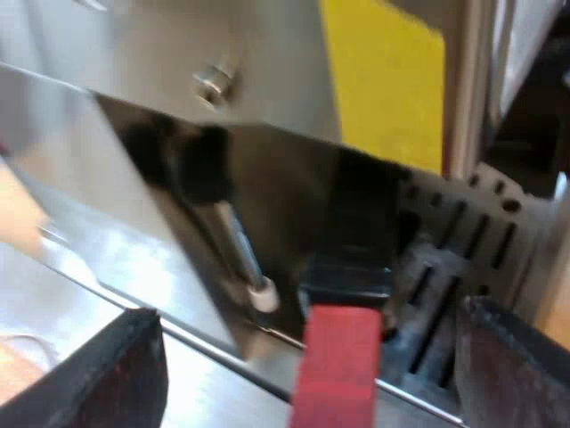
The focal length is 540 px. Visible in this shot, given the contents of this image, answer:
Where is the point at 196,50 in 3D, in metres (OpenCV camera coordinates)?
(-0.025, -0.046, 0.140)

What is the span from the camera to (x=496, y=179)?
346mm

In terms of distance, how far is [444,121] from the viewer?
0.374 feet

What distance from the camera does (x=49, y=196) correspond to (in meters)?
0.283

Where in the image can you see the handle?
[349, 281]

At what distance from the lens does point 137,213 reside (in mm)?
233

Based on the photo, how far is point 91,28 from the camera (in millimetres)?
156

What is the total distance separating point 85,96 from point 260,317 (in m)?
0.156

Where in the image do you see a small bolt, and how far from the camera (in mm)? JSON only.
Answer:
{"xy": [214, 82], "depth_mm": 143}

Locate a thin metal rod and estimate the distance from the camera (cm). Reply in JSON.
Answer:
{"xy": [239, 245], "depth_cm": 24.4}

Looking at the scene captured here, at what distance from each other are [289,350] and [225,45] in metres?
0.196

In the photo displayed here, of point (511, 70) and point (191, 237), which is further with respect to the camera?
point (191, 237)

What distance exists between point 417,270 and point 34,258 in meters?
0.263

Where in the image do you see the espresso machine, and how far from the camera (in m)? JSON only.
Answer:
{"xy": [178, 53], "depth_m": 0.144}

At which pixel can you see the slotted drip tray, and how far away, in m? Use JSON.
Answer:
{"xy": [463, 259], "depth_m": 0.311}

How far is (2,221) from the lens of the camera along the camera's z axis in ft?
1.349

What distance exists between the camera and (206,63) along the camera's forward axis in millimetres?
141

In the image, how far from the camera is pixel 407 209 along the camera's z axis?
1.121ft

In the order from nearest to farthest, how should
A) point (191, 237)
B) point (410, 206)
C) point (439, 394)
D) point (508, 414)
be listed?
point (508, 414) < point (191, 237) < point (439, 394) < point (410, 206)

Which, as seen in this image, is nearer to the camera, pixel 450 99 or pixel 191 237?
pixel 450 99

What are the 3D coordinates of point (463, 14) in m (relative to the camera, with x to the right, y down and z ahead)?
(0.030, -0.037, 0.095)

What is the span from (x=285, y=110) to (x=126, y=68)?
0.180ft
